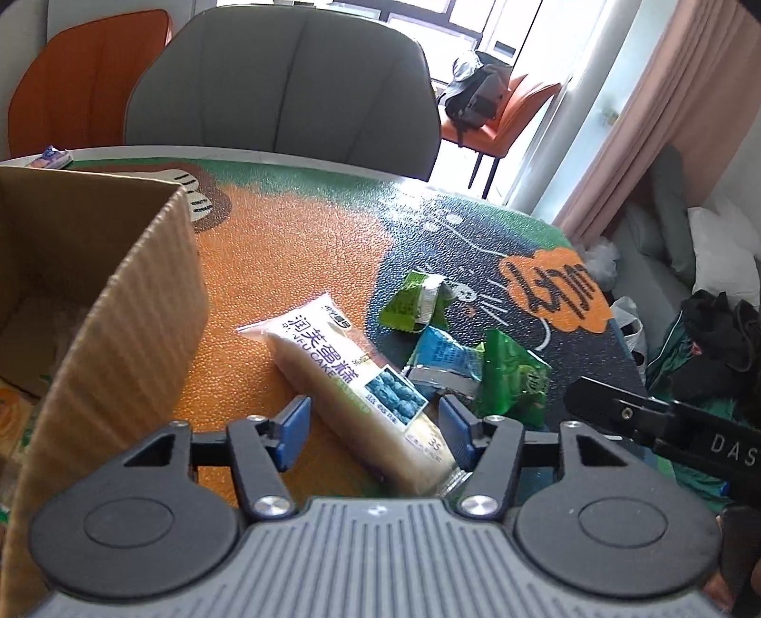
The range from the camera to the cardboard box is 5 inches.
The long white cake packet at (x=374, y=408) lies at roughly 6 inches from the camera.
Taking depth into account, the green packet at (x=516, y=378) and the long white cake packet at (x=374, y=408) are 4 inches apart.
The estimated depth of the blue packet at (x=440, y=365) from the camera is 8 inches.
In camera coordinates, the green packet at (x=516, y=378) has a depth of 8 inches.
